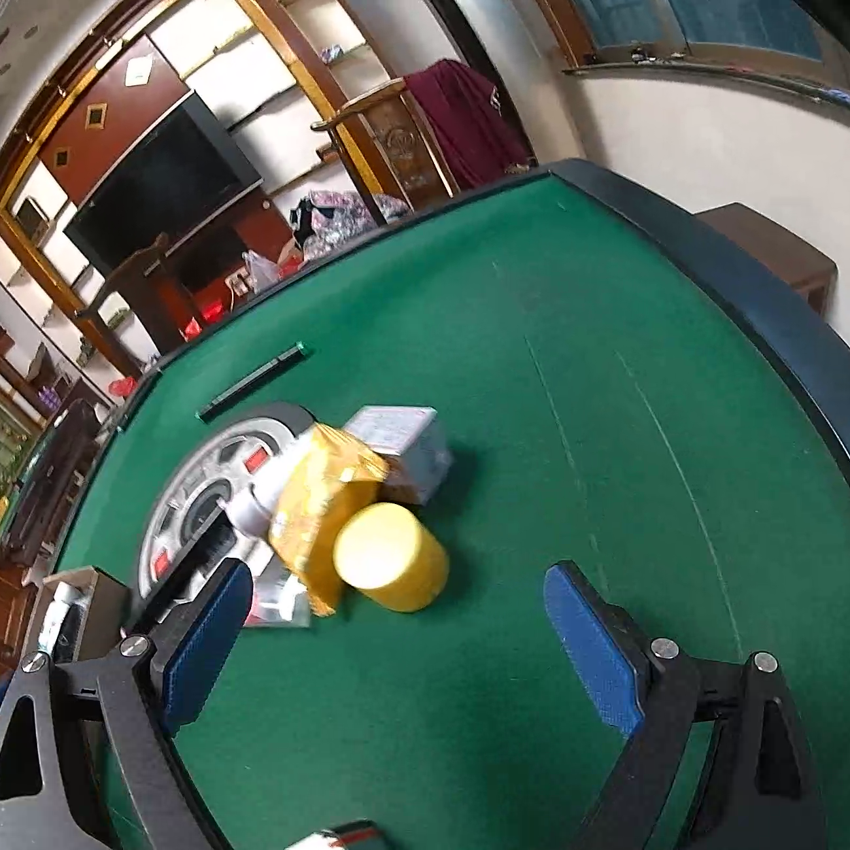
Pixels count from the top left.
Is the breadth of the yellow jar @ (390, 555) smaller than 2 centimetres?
nope

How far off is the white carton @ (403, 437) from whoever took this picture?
18.4 centimetres or so.

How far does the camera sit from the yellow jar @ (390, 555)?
The camera is 16.0 centimetres from the yellow jar @ (390, 555).

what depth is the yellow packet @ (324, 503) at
Estimated at 18.3 centimetres.

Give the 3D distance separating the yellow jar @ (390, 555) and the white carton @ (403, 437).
Looks like 5.4 centimetres.

